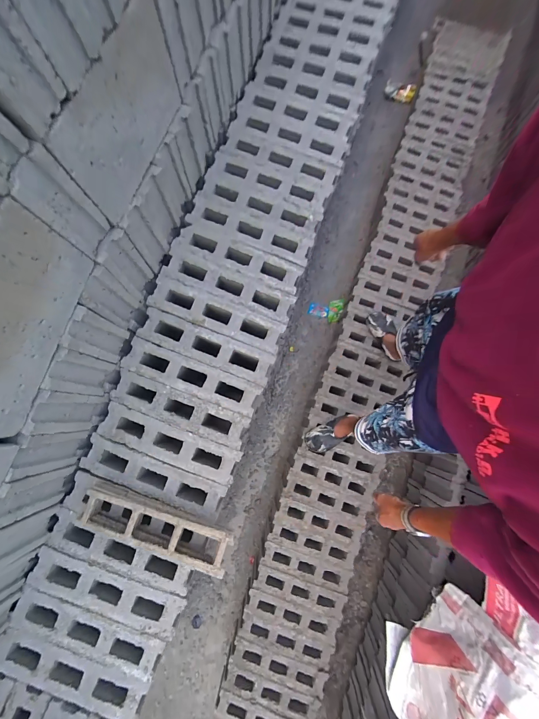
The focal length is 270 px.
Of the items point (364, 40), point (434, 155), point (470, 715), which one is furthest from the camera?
point (434, 155)

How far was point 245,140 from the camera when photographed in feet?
3.10

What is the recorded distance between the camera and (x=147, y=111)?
24.31 inches

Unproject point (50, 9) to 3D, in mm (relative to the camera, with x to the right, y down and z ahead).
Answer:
(-305, -488, 379)

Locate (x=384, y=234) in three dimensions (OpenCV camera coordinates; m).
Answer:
(0.648, -0.704, 1.538)

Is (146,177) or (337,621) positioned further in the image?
(337,621)

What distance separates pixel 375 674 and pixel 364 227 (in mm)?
2308

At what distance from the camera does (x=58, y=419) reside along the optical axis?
64.4 centimetres

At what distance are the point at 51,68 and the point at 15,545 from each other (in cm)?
93.4

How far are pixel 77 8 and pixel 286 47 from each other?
3.145 feet

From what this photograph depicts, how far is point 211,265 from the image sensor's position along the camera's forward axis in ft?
2.74

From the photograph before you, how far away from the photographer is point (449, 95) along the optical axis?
1.86m

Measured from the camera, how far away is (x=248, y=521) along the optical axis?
1536 mm

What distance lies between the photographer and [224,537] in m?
0.67

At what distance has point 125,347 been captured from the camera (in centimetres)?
81.8

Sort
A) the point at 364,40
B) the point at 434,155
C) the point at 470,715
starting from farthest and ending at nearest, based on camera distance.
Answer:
the point at 434,155 > the point at 364,40 > the point at 470,715

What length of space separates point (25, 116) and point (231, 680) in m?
1.91

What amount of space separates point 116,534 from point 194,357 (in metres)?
0.48

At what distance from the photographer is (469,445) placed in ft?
1.05

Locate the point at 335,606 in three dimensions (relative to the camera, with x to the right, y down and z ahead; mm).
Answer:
(296, 1101, 1214)

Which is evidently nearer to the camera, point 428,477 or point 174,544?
point 174,544

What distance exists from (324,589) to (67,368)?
137.2 centimetres

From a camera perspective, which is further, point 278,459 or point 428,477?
point 278,459
